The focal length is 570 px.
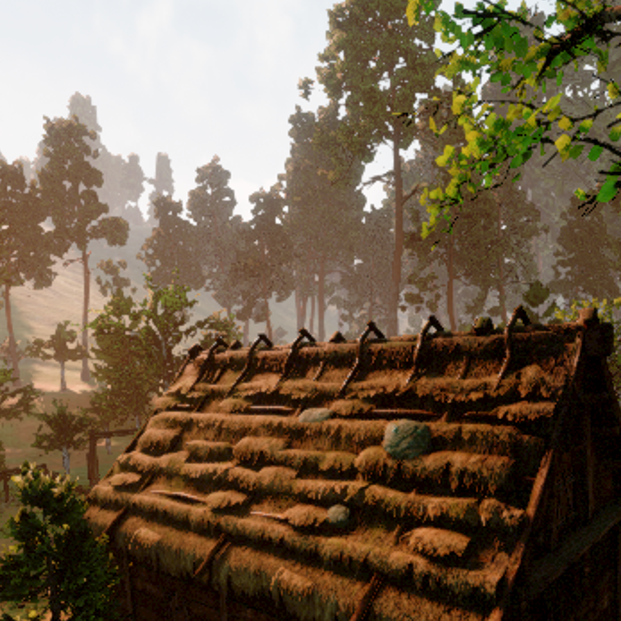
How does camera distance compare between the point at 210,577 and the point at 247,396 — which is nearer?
the point at 210,577

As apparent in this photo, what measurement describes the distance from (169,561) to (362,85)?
61.9 m

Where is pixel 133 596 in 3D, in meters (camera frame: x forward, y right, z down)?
(14.06, -4.56, 7.41)

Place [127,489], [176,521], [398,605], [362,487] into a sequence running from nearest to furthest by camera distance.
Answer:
[398,605], [362,487], [176,521], [127,489]

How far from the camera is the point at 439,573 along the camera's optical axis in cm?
810

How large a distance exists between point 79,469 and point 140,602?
3113 centimetres

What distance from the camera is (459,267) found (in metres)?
69.6

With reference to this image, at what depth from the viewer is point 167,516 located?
13.1 m

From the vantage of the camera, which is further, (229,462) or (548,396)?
(229,462)

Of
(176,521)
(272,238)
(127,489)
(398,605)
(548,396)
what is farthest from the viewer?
(272,238)

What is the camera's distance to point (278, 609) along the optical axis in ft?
34.1

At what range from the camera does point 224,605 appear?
11.4m

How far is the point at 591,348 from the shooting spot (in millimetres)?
10260

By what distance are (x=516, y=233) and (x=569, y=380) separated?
64.9 m

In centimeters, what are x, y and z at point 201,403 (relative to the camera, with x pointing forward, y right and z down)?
(1628, -309, 274)

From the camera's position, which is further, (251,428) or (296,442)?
(251,428)

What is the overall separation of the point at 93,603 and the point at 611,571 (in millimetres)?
10987

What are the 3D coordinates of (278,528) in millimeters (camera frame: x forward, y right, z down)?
(10655, -621, 4267)

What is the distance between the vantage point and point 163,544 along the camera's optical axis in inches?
490

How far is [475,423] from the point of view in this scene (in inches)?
402

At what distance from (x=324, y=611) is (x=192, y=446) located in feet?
21.9

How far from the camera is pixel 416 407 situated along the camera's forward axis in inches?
448

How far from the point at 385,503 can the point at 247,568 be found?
307cm
